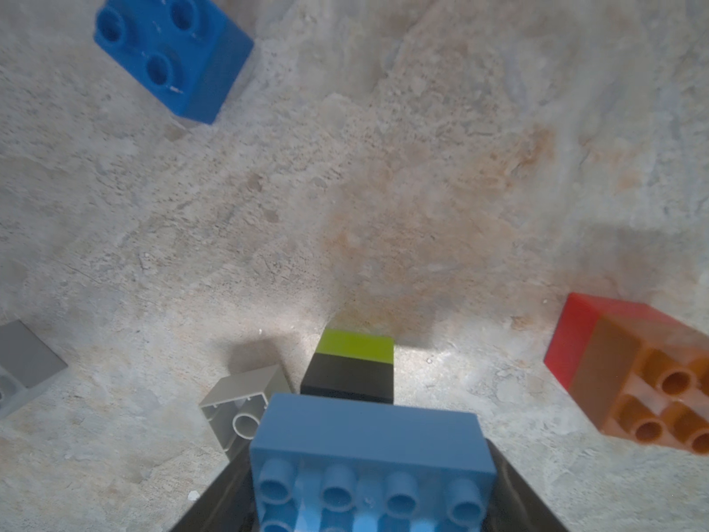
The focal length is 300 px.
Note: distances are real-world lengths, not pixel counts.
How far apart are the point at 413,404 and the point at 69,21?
203mm

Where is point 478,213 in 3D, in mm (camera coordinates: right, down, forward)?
(49, -19, 117)

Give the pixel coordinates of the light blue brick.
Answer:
(368, 432)

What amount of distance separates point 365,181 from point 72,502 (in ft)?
0.888

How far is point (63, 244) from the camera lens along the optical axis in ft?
0.474

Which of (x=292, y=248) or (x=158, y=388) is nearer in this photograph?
(x=292, y=248)

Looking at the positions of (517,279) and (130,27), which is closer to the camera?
(130,27)

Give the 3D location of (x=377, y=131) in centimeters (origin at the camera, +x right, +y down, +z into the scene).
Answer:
(0.9, -4.7, 11.5)

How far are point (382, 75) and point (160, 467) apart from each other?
226 millimetres

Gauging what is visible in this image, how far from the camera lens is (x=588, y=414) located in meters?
0.099

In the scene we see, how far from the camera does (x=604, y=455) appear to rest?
0.138 meters

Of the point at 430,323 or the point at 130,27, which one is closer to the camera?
the point at 130,27

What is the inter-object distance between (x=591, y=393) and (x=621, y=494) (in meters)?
0.096

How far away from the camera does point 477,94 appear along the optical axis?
10.7 centimetres

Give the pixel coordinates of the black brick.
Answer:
[348, 377]

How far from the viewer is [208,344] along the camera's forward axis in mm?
150

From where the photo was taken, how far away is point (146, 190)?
132mm

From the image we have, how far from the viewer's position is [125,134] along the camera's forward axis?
0.127 meters

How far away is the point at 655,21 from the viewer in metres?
0.096
